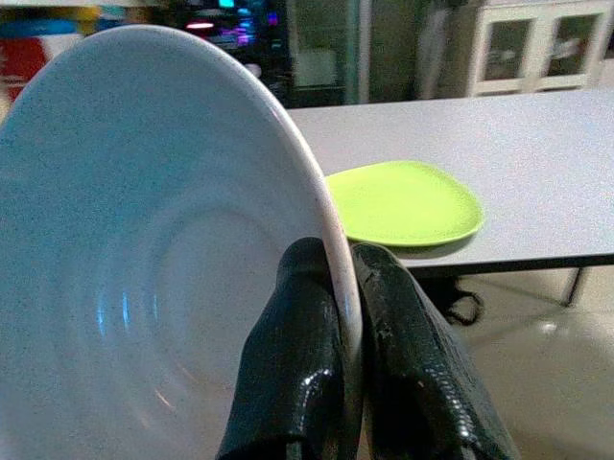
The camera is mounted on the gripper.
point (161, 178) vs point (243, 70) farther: Point (161, 178)
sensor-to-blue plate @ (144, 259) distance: 15 cm
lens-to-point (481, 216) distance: 41 cm
